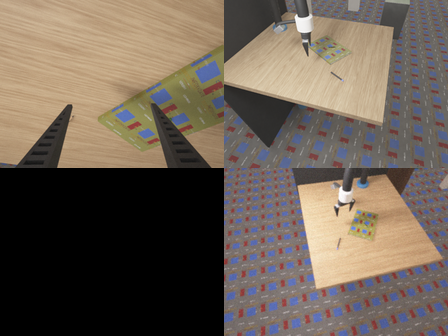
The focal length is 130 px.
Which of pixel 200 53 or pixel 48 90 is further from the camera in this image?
pixel 48 90

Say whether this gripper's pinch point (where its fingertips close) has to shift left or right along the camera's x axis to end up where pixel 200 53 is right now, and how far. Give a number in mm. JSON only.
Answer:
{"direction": "right", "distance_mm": 117}

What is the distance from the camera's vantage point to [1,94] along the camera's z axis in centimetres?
22.2

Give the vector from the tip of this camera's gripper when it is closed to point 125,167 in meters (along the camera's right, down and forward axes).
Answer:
(0.041, 0.222, 0.248)

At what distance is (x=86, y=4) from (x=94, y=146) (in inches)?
11.61

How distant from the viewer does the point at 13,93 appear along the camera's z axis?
22.0 cm

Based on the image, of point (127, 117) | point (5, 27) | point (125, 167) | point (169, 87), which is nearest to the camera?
point (5, 27)

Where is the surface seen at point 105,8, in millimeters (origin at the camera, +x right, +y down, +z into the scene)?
(-7, -82, 145)

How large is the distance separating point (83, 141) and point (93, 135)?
0.114ft

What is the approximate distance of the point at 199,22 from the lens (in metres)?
0.153

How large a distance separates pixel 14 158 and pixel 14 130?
0.141m

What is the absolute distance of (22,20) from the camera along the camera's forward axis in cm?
15.3

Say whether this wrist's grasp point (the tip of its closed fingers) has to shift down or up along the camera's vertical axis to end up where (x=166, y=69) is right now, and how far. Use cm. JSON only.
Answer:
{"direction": "up", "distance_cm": 4.4}

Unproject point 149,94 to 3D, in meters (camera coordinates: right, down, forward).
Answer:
(0.058, 0.015, 0.204)

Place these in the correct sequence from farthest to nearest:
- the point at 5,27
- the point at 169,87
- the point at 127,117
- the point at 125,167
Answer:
the point at 125,167 > the point at 127,117 > the point at 169,87 > the point at 5,27

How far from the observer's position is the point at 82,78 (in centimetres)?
20.1

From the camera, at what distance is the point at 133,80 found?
202 millimetres

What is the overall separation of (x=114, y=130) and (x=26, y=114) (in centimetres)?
17.1

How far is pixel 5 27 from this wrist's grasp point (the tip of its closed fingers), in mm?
155

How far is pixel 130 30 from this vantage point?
0.158m

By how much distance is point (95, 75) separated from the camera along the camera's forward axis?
0.646 feet

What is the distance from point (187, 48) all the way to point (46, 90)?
21.5 centimetres

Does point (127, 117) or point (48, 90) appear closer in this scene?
point (48, 90)

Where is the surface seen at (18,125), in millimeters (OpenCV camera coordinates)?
(-190, 85, 273)

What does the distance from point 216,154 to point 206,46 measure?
314 millimetres

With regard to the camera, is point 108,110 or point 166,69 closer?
point 166,69

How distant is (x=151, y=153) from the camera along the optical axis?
335 mm
